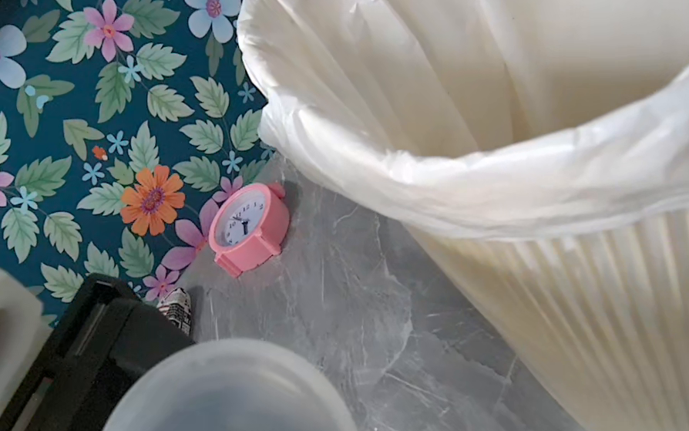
Figure out whether the spot at (246,122) or the spot at (146,3) is nearer the camera. The spot at (146,3)
the camera and the spot at (1,67) less than 10 inches apart? True or false? False
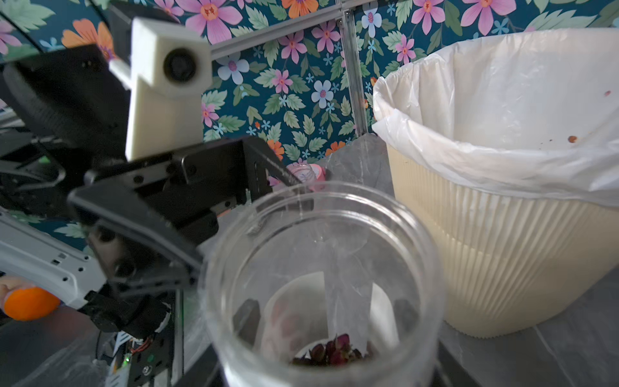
Figure out whether the spot at (63,265) or the spot at (379,268) is nearer the camera. The spot at (379,268)
the camera and the spot at (334,95) less than 40 inches apart? True or false? True
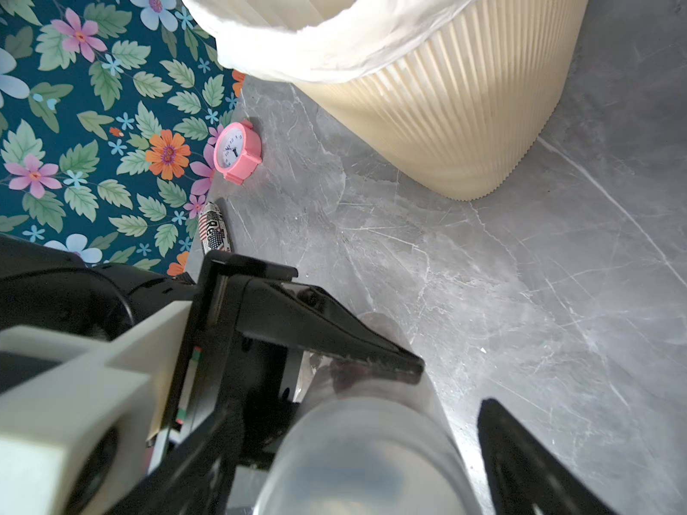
Figure out whether the spot at (337,288) or the spot at (667,162) is nearer the camera. The spot at (667,162)
the camera and the spot at (271,321) less than 9 inches apart? True or false? True
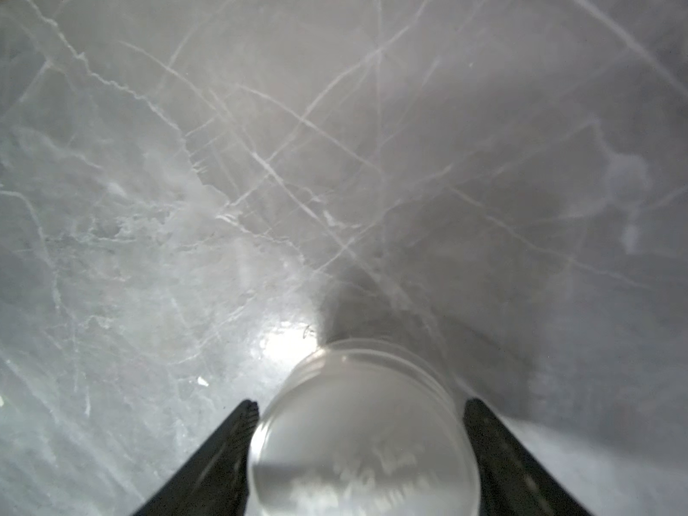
Figure out whether the spot at (418,312) or the spot at (253,361) is nearer the camera. The spot at (418,312)
the camera and the spot at (317,155) less than 2 inches apart? True or false? False
